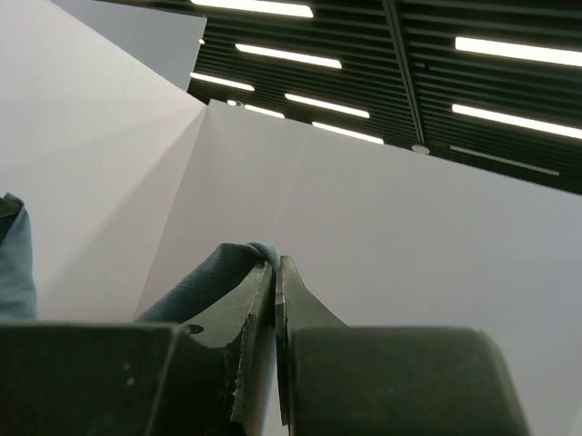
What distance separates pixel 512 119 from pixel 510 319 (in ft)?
8.18

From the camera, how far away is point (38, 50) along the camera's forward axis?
0.75 meters

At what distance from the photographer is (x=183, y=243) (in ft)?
3.93

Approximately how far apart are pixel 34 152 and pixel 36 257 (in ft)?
0.88

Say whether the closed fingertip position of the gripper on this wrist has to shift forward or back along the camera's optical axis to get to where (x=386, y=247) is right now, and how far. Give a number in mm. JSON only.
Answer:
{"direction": "forward", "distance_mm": 780}

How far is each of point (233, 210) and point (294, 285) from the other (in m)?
1.05

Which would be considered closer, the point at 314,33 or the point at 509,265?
the point at 509,265

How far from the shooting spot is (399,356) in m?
0.03

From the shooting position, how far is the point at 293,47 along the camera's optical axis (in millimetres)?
3122

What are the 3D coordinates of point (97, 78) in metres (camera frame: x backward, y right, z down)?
(-0.869, -0.477, -0.358)

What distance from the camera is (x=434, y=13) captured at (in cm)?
209.3

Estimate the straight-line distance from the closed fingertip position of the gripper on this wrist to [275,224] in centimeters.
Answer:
92.0

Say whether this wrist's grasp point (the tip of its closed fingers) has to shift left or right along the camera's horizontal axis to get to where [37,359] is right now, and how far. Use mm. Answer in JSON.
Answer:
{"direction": "left", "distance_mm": 16}

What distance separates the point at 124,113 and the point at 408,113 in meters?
2.98

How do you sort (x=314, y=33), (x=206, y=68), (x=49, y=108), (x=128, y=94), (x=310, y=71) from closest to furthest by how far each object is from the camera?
(x=49, y=108) → (x=128, y=94) → (x=314, y=33) → (x=310, y=71) → (x=206, y=68)

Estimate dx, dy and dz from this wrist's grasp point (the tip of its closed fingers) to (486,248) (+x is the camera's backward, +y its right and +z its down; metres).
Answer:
(-0.684, 0.465, 0.042)

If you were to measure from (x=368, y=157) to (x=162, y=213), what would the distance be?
0.70m

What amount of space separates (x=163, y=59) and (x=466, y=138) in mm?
3006

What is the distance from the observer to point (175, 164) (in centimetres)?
117.0

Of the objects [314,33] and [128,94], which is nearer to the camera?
[128,94]

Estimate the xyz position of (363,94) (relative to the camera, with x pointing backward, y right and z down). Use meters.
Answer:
(-3.396, 0.689, -1.231)

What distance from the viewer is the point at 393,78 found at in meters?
2.92

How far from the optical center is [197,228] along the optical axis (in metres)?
1.18

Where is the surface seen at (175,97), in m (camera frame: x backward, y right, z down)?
(-1.083, -0.353, -0.385)

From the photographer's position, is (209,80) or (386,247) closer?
(386,247)

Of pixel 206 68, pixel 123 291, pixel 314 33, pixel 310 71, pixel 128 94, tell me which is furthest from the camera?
pixel 206 68

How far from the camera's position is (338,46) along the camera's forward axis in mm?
2810
